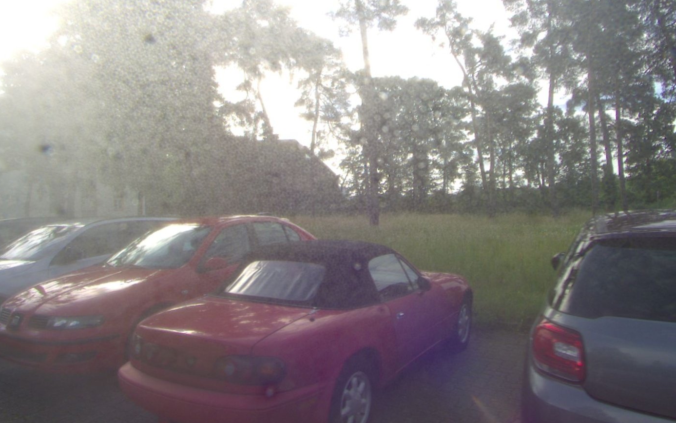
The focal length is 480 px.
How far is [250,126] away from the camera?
600 inches

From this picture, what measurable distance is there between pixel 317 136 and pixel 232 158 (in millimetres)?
42290

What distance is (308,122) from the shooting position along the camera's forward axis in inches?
2408

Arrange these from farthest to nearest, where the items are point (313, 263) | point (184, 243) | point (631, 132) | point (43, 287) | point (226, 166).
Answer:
point (631, 132) > point (226, 166) > point (184, 243) > point (43, 287) > point (313, 263)

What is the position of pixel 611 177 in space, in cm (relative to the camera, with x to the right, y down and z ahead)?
(2479, -291, 4336)

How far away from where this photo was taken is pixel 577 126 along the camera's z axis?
156ft

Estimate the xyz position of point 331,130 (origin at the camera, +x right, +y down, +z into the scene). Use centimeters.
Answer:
(-78, -941, 5812)

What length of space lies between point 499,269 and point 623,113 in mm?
41829

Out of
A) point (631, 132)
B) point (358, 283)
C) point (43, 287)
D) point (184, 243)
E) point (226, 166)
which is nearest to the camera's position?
point (358, 283)

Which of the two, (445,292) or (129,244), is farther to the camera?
(129,244)

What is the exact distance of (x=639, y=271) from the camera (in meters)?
2.36

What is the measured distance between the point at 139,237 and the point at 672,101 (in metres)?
41.5

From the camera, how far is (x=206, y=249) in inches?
205

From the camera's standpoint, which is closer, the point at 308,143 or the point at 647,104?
the point at 647,104

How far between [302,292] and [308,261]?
1.10m

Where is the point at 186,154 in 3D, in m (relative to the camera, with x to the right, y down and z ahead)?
(-4.25, -1.53, 13.51)

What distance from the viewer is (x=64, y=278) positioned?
4874 millimetres

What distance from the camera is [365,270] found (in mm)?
3543

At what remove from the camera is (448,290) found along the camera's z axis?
14.6 feet

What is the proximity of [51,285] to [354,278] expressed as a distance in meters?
3.21

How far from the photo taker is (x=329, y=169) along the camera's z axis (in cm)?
5812

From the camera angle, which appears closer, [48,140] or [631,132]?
[48,140]

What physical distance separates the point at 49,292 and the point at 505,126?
55.1 m
